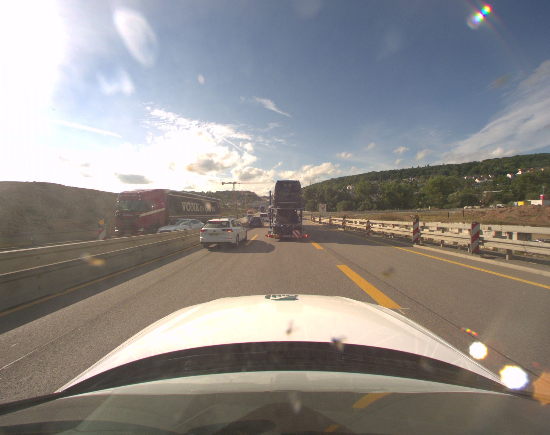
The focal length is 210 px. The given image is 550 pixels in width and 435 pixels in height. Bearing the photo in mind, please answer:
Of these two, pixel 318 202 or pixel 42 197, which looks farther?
pixel 318 202

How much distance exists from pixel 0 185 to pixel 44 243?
12.3 meters

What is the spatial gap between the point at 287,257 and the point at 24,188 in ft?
84.7

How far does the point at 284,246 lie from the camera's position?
10552 millimetres

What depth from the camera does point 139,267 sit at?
667 cm

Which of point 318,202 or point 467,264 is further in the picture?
point 318,202

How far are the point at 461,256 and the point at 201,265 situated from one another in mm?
9123

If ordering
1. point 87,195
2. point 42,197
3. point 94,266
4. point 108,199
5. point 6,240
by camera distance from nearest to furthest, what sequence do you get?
point 94,266, point 6,240, point 42,197, point 87,195, point 108,199

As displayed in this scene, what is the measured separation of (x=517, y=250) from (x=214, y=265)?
929cm

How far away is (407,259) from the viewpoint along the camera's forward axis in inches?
282

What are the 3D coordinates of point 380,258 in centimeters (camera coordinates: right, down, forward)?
(363, 149, 735)

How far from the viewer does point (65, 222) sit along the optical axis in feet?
58.7

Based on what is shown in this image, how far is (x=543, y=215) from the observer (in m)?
49.8

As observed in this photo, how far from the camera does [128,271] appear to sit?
6028 mm

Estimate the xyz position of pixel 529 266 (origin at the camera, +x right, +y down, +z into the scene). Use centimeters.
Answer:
(703, 138, 576)

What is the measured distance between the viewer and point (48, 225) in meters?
16.6

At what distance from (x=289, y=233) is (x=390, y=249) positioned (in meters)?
6.56

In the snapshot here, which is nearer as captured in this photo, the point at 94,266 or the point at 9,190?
the point at 94,266

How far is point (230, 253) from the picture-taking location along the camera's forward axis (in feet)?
28.5

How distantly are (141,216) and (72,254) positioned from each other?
11.5 metres

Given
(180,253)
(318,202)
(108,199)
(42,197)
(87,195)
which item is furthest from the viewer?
(318,202)

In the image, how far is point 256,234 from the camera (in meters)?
17.5

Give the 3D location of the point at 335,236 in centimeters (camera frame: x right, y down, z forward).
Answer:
(421, 146, 1524)
